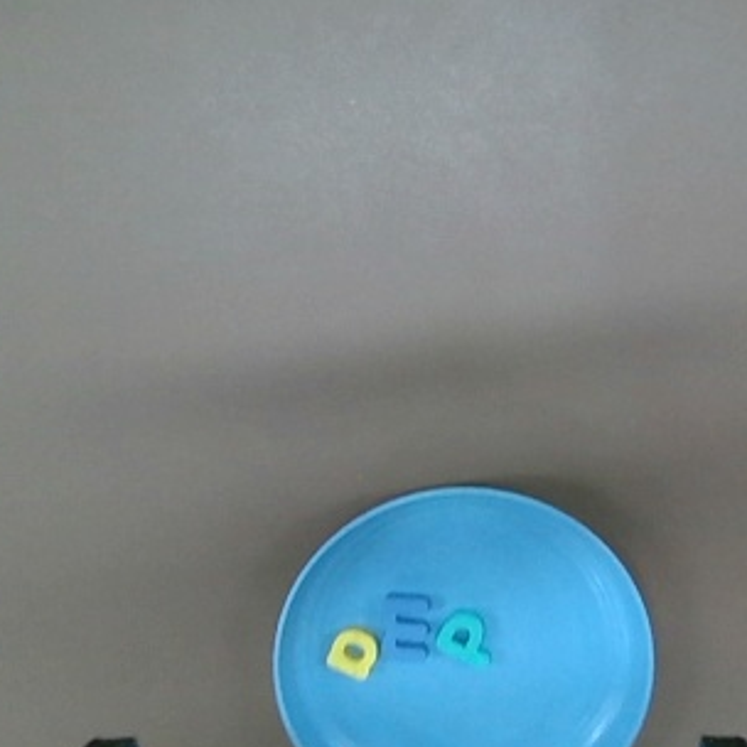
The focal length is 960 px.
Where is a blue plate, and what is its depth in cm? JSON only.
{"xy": [465, 647], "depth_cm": 50.4}
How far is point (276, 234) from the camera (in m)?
0.475
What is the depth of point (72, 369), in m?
0.485
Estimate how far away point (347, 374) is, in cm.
48.9
